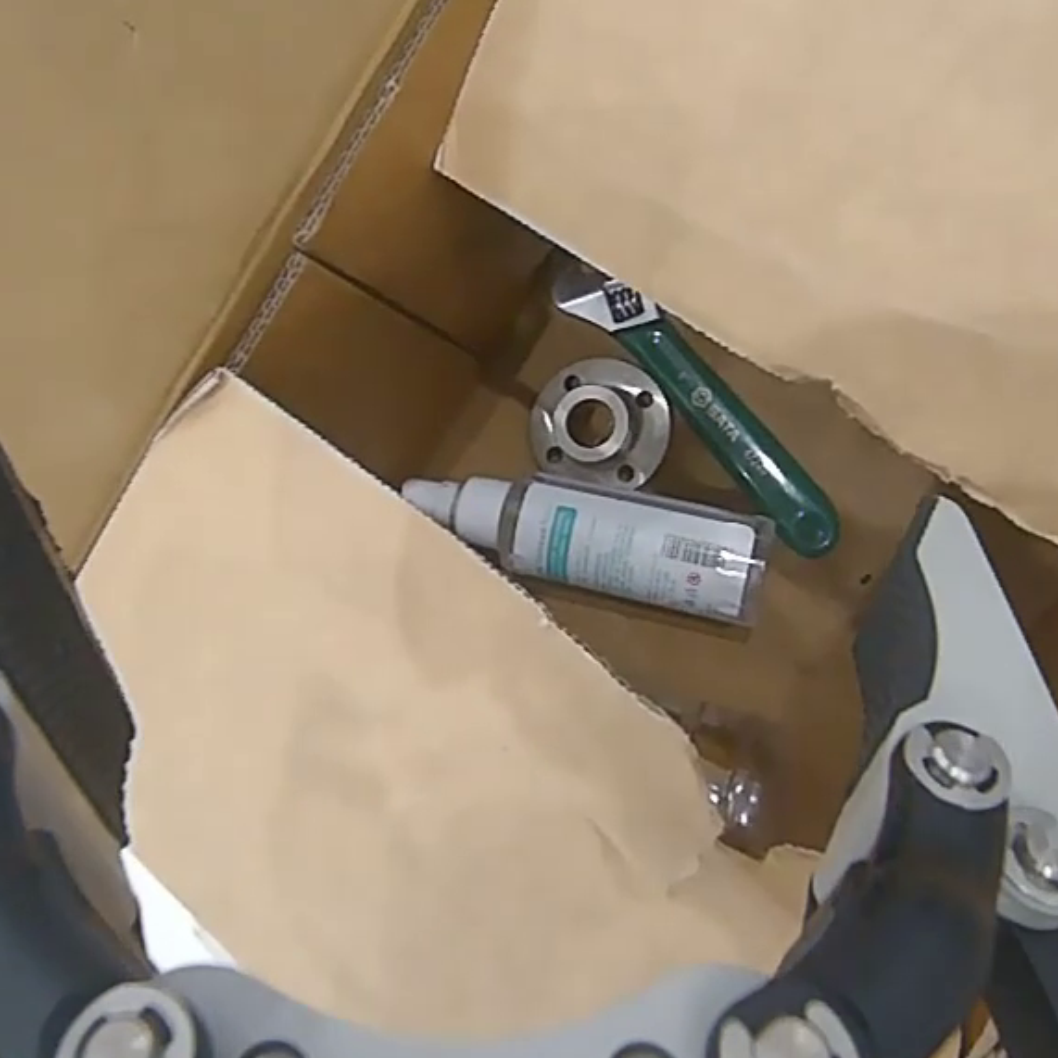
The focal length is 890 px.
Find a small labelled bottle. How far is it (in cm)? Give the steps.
Location: (623, 549)
Endpoints: (569, 589), (591, 487)
Apparent size = sqrt((591 - 569)^2 + (589 - 487)^2) = 104 px
Real size: about 3.7 cm
Distance from the camera = focal length * real size / apparent size = 890 * 3.7 / 104 = 31.7 cm
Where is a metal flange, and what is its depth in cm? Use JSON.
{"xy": [603, 421], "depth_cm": 35.0}
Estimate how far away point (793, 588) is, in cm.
32.1
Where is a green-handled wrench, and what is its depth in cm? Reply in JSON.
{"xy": [730, 430], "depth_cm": 32.7}
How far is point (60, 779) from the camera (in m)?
0.084
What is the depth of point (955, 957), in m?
0.067
